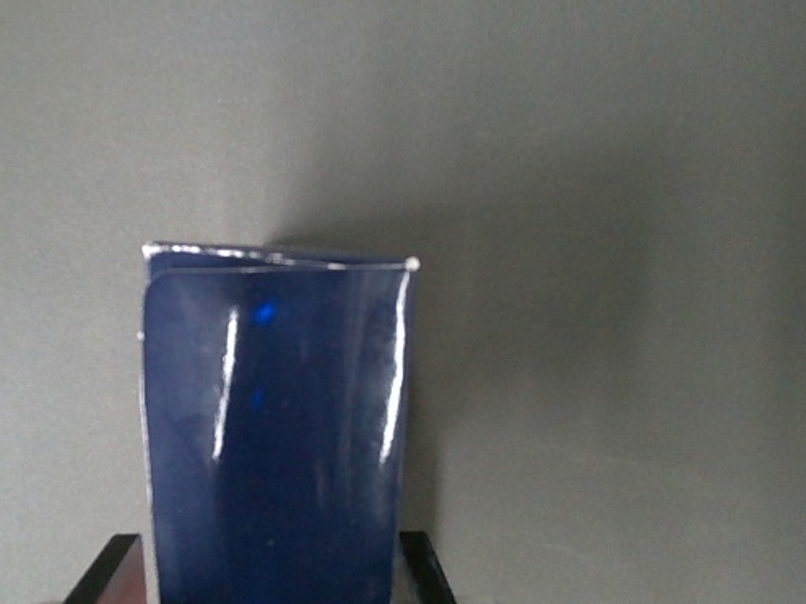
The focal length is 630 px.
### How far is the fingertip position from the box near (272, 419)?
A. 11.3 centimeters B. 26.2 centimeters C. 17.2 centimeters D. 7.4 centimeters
D

